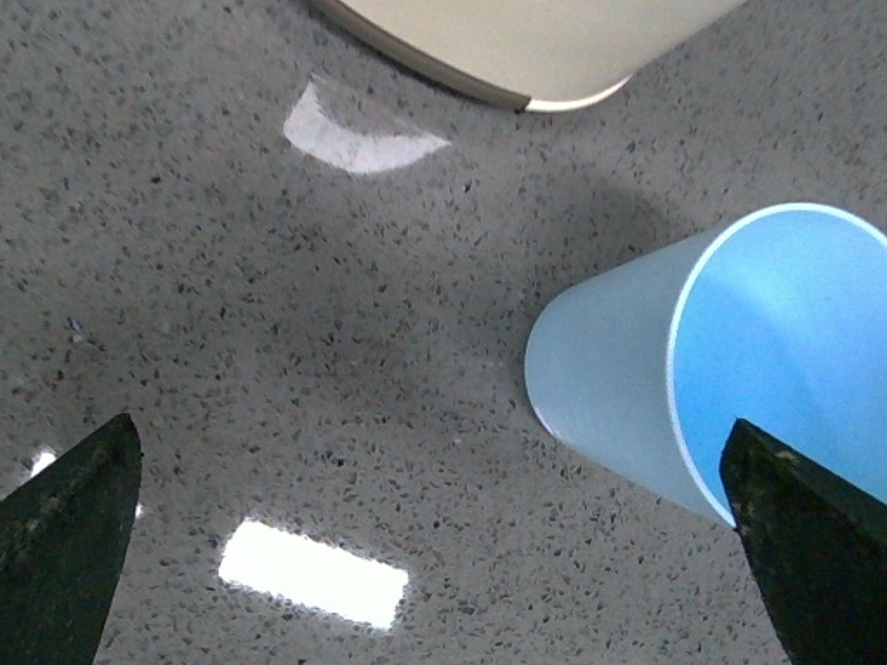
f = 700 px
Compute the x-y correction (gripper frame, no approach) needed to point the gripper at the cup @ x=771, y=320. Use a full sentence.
The alignment correction needed for the cup @ x=771, y=320 in gripper coordinates is 10.8 cm right and 2.9 cm down.
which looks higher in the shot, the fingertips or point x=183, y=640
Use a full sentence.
In the shot, the fingertips appear higher than point x=183, y=640.
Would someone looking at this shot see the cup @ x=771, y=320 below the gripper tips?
No.
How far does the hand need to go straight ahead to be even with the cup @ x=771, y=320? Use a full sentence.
The remaining forward travel before the fingers are even with the cup @ x=771, y=320 is 9.1 cm.
